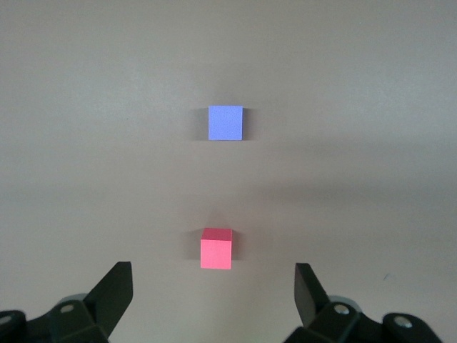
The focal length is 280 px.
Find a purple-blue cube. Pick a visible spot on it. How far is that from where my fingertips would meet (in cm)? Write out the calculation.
Where the fingertips would meet: pixel (213, 279), depth ≈ 16.4 cm
Purple-blue cube: pixel (224, 118), depth ≈ 49.4 cm
Ahead = object depth − fingertip depth = 49.4 − 16.4 = 33.0 cm
Right of the fingertips ≈ -0.1 cm
Down from the fingertips ≈ -16.3 cm
Straight-line distance = √(ahead² + right² + down²) = √(33.0² + (-0.1)² + (-16.3)²) = 36.8 cm
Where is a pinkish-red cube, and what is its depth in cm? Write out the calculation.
Location: (216, 239)
Edges: (216, 228), (216, 268)
Apparent span = 268 − 228 = 40 px
True span ≈ 8.0 cm
Depth = focal length × true span / apparent span = 280 × 8.0 / 40 = 56.0 cm
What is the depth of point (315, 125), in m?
0.550
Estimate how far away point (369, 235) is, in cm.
59.2
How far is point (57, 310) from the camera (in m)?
0.102
